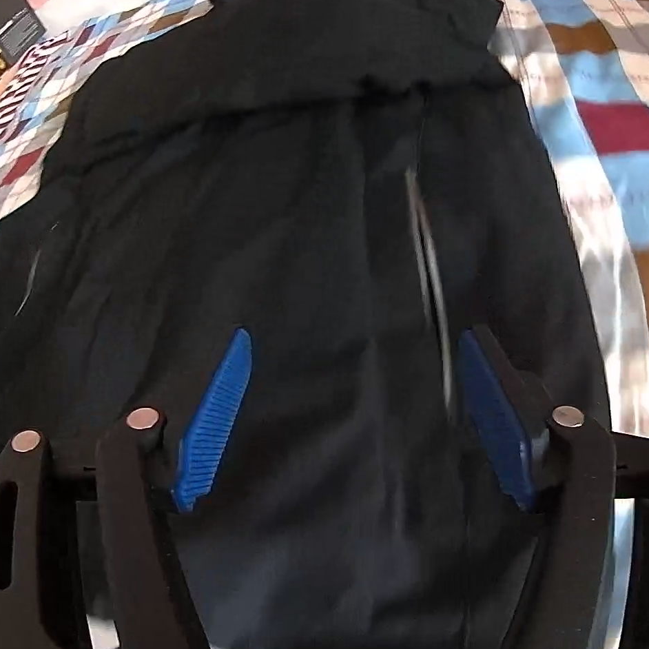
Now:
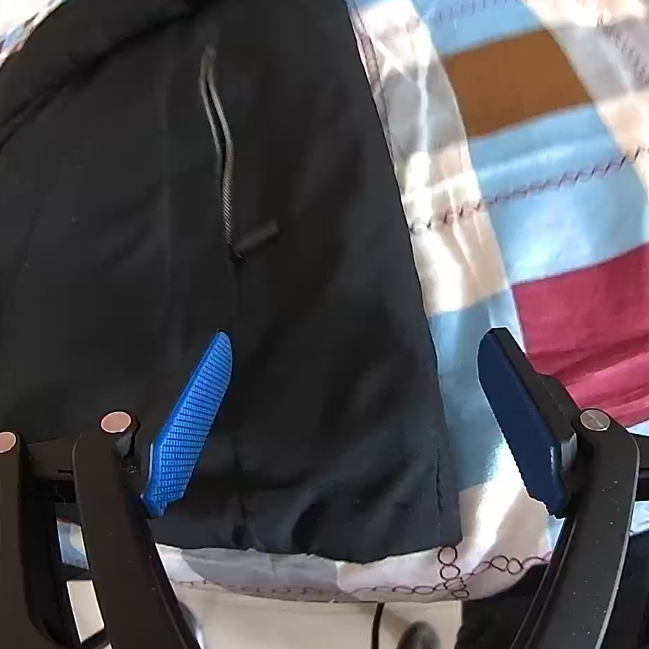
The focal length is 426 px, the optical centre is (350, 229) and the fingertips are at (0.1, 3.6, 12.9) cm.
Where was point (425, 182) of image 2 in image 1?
[617, 384]
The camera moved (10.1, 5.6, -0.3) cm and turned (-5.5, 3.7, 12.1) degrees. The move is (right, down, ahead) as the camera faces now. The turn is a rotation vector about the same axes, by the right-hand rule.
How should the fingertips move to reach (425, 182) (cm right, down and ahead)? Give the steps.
Match in image 1: (617, 384)
Lens distortion: too large to triangulate
Depth by eye ≈ 19.3 cm
Right of the camera = (x - centre x) * depth / focal length = (425 - 350) * 19.3 / 426 = 3.4 cm
Down from the camera = (y - centre y) * depth / focal length = (182 - 229) * 19.3 / 426 = -2.1 cm
Offset = (right, down, depth) - fingertips = (3.4, -2.1, 19.3) - (0.1, 3.6, 12.9) = (3.3, -5.7, 6.4) cm
Would the fingertips close on that exact spot? no
